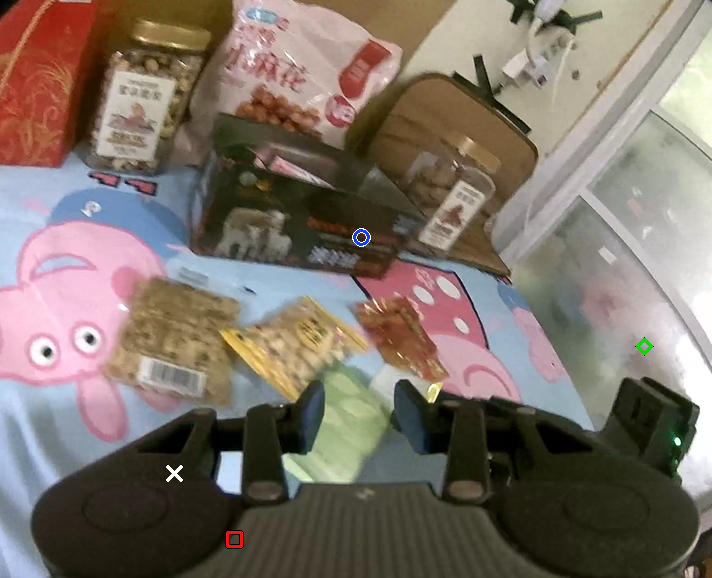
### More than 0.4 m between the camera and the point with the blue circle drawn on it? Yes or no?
no

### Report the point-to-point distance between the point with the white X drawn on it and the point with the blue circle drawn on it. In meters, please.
Roughly 0.260 m.

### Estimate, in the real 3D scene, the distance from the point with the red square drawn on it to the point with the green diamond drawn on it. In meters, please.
Approximately 0.670 m.

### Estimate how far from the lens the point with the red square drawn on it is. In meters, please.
Roughly 0.043 m.

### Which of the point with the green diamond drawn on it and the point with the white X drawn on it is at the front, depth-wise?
Should be the point with the white X drawn on it.

